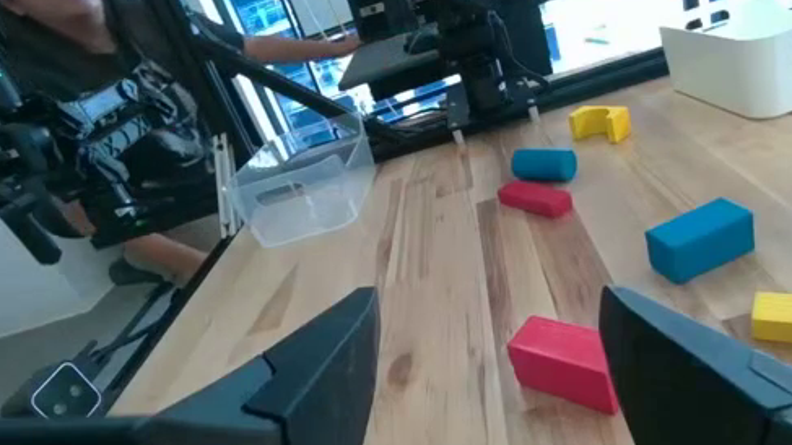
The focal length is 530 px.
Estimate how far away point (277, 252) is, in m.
0.584
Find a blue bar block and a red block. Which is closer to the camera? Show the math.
Blue bar block: pixel (693, 242), depth ≈ 33.1 cm
Red block: pixel (557, 354), depth ≈ 28.0 cm
Depths: 28.0 < 33.1
Closer: red block
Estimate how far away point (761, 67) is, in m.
0.477
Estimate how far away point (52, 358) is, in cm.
256.0
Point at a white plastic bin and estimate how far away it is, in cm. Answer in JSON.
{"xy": [763, 64], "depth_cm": 47.4}
